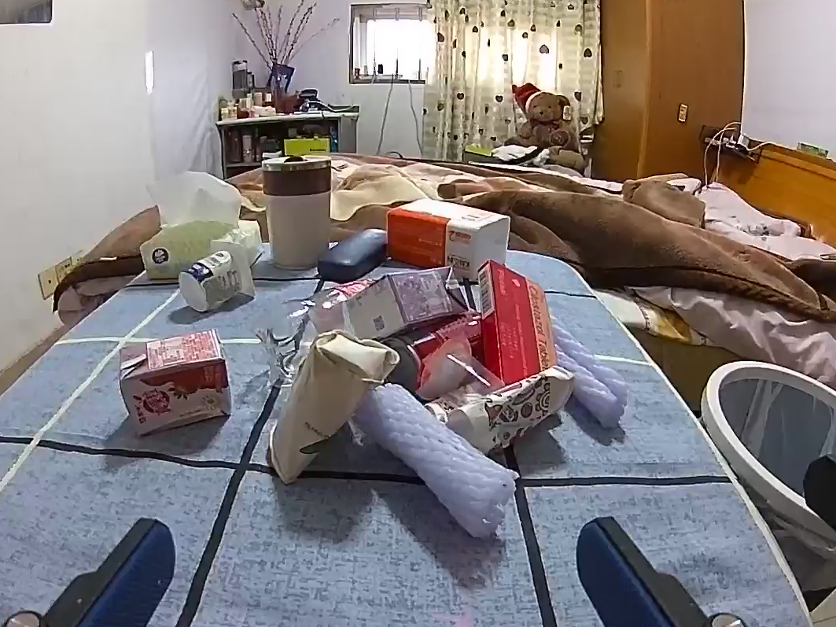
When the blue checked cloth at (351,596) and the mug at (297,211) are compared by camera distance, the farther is the mug.
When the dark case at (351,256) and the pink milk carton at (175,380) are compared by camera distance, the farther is the dark case.
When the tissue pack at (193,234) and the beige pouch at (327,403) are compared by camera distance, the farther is the tissue pack.
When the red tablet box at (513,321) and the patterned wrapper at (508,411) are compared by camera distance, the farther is the red tablet box.
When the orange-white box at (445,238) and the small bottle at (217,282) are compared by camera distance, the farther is the orange-white box.
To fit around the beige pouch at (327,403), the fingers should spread 3.7 centimetres.
